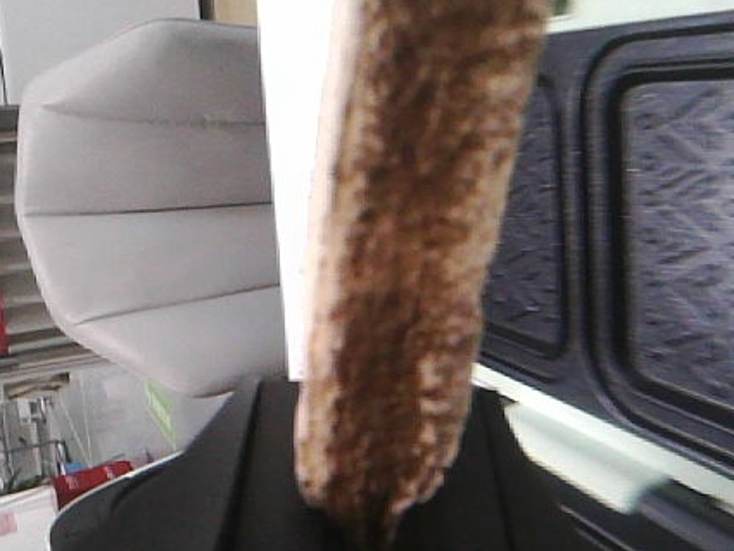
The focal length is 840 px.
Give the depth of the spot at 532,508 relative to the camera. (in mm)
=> roughly 87 mm
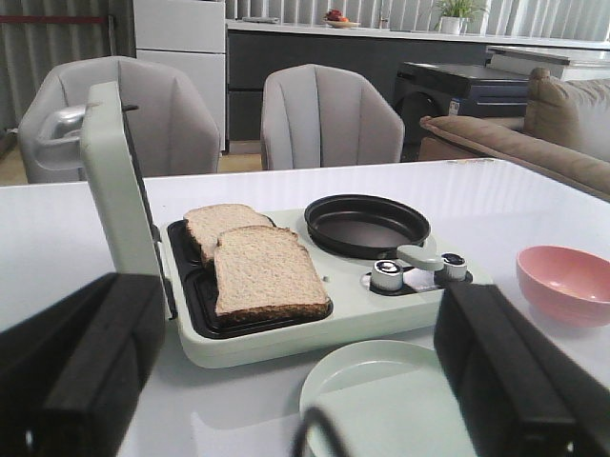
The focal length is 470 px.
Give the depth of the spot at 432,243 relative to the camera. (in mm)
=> roughly 609 mm
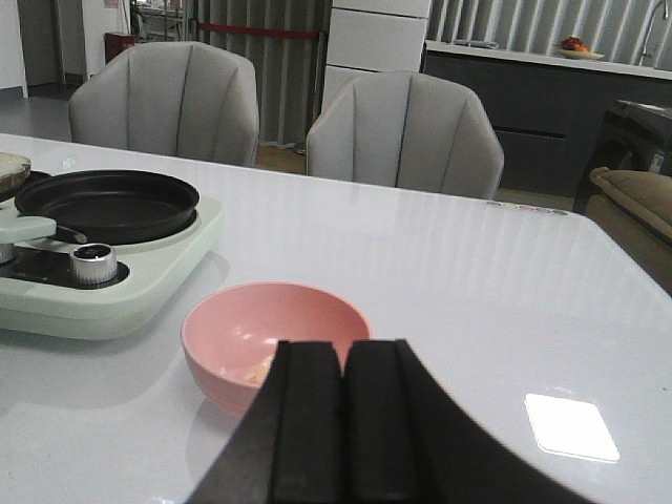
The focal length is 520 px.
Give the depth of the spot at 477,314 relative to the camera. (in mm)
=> roughly 536 mm
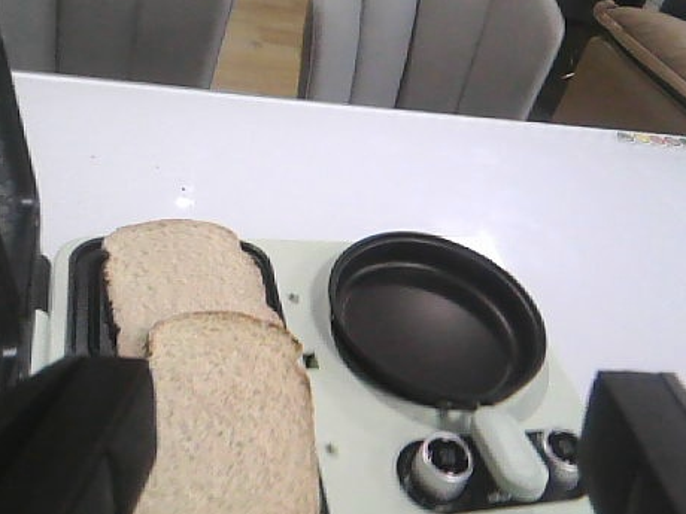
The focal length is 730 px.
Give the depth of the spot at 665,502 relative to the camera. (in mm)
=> roughly 81 mm
